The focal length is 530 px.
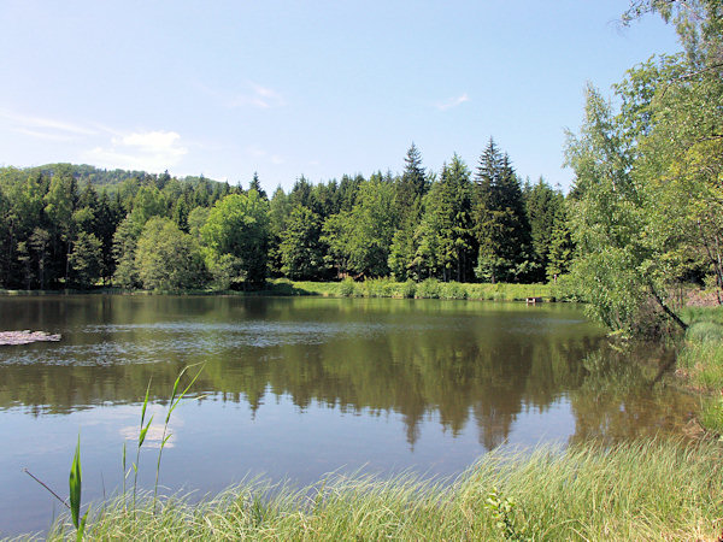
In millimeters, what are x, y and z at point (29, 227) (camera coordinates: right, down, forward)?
(-46501, -6161, 73938)

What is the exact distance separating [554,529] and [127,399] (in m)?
11.4

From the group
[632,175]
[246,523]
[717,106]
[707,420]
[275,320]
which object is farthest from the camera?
[275,320]

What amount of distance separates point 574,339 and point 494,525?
2342 centimetres

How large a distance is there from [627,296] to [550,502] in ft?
50.7

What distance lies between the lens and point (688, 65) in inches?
787

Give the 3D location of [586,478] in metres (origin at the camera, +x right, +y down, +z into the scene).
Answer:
(2.55, 2.36, 5.99)

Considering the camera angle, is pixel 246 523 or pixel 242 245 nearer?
pixel 246 523

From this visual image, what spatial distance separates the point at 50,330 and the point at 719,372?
2842 cm

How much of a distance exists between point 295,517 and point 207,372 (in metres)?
12.8

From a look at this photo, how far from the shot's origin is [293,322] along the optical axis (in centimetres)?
3444

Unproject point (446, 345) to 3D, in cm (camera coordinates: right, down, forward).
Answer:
(383, 335, 2383)

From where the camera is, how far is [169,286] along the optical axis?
7250 cm

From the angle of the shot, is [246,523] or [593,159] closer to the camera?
[246,523]

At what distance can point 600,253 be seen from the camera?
2003 cm

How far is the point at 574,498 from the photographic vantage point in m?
5.48

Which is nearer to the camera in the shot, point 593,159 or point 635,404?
point 635,404

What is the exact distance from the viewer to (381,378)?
16328 millimetres

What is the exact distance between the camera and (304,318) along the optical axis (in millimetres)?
37375

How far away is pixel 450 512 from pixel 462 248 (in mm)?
64205

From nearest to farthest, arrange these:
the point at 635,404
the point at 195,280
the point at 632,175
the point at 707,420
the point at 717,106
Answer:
the point at 707,420 → the point at 635,404 → the point at 717,106 → the point at 632,175 → the point at 195,280

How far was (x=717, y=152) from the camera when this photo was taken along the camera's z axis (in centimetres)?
1234

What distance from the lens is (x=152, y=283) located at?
72.2 metres
